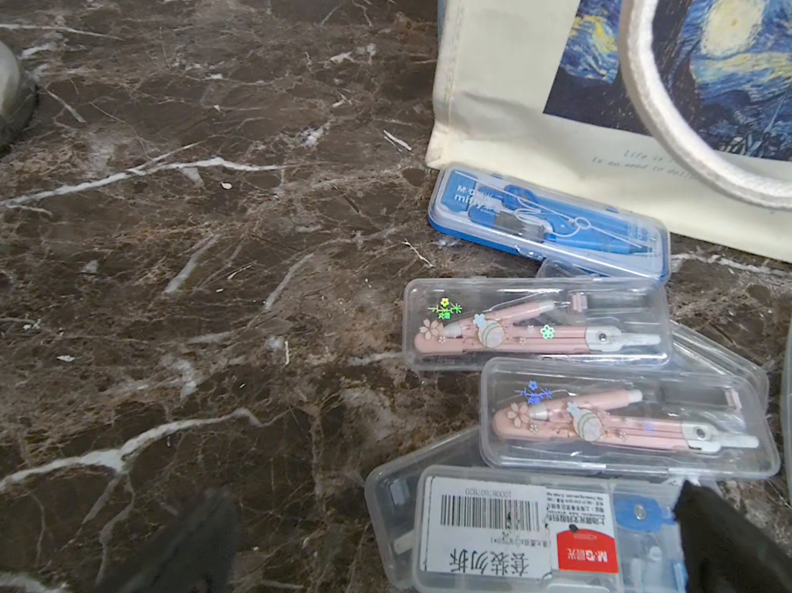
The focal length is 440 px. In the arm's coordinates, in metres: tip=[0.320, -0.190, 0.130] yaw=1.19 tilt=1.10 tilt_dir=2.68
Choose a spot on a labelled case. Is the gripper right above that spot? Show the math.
Labelled case: pixel (470, 319)
Spot straight below the gripper: (418, 550)
Error right in the image ≈ 0.023 m
Error up in the image ≈ 0.098 m
Image right, in the arm's axes = (cos(yaw), sin(yaw)) = (cos(1.19), sin(1.19)) = (0.372, 0.928)
Image up, in the arm's axes = (-sin(yaw), cos(yaw)) = (-0.928, 0.372)
Move = error right × image right + error up × image up = 0.023 × (0.372, 0.928) + 0.098 × (-0.928, 0.372) = (-0.082, 0.058) m
Goal = tip + move = (0.320, -0.190) + (-0.082, 0.058) = (0.238, -0.132) m
Distance to move = √((-0.082)² + 0.058²) = 0.100 m
Lined up (within 0.02 m)? 0.100 ≥ 0.02, so no
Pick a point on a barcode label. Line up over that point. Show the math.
Barcode label: pixel (461, 511)
Spot straight below the gripper: (418, 550)
Error right in the image ≈ 0.017 m
Error up in the image ≈ 0.012 m
Image right, in the arm's axes = (cos(yaw), sin(yaw)) = (cos(1.19), sin(1.19)) = (0.372, 0.928)
Image up, in the arm's axes = (-sin(yaw), cos(yaw)) = (-0.928, 0.372)
Move = error right × image right + error up × image up = 0.017 × (0.372, 0.928) + 0.012 × (-0.928, 0.372) = (-0.005, 0.020) m
Goal = tip + move = (0.320, -0.190) + (-0.005, 0.020) = (0.315, -0.170) m
Distance to move = √((-0.005)² + 0.020²) = 0.021 m
Lined up before the move (within 0.02 m)? 0.021 ≥ 0.02, so no
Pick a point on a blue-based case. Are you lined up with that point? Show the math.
Blue-based case: pixel (509, 215)
Spot straight below the gripper: (418, 550)
Error right in the image ≈ 0.051 m
Error up in the image ≈ 0.173 m
Image right, in the arm's axes = (cos(yaw), sin(yaw)) = (cos(1.19), sin(1.19)) = (0.372, 0.928)
Image up, in the arm's axes = (-sin(yaw), cos(yaw)) = (-0.928, 0.372)
Move = error right × image right + error up × image up = 0.051 × (0.372, 0.928) + 0.173 × (-0.928, 0.372) = (-0.142, 0.112) m
Goal = tip + move = (0.320, -0.190) + (-0.142, 0.112) = (0.178, -0.078) m
Distance to move = √((-0.142)² + 0.112²) = 0.181 m
Lined up (within 0.02 m)? 0.181 ≥ 0.02, so no
